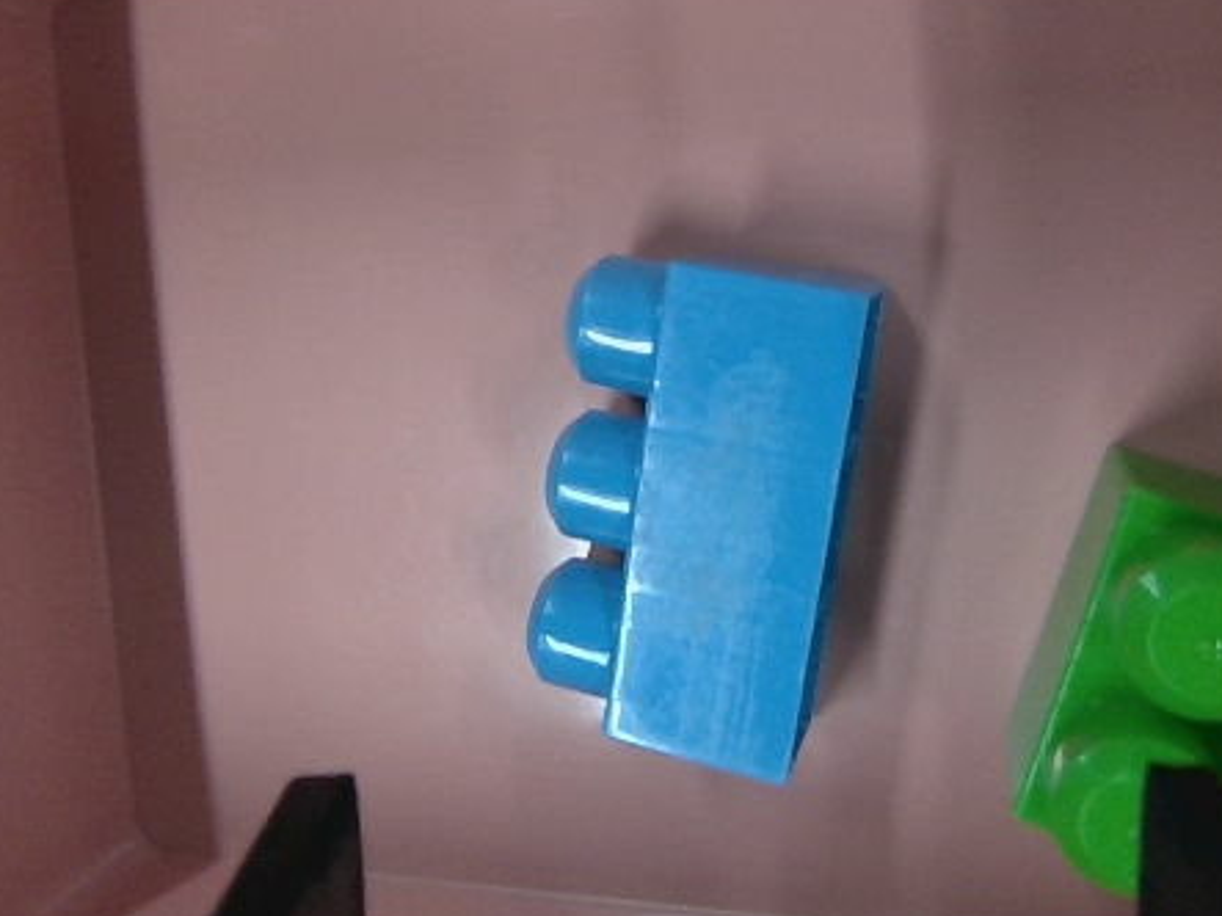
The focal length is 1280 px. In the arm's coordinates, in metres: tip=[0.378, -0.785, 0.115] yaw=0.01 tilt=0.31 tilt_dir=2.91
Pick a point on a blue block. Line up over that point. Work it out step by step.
Blue block: at (718, 489)
Spot straight below the gripper: (866, 589)
Error right in the picture ≈ -0.022 m
Error up in the picture ≈ 0.025 m
Picture right, in the arm's axes = (cos(yaw), sin(yaw)) = (cos(0.01), sin(0.01)) = (1.000, 0.010)
Picture up, in the arm's axes = (-sin(yaw), cos(yaw)) = (-0.010, 1.000)
Move = error right * picture right + error up * picture up = -0.022 * (1.000, 0.010) + 0.025 * (-0.010, 1.000) = (-0.022, 0.025) m
New position = tip + move = (0.378, -0.785) + (-0.022, 0.025) = (0.356, -0.760) m
Distance to move = sqrt((-0.022)^2 + 0.025^2) = 0.033 m
Lined up to begin with (within 0.02 m)? 0.033 >= 0.02, so no
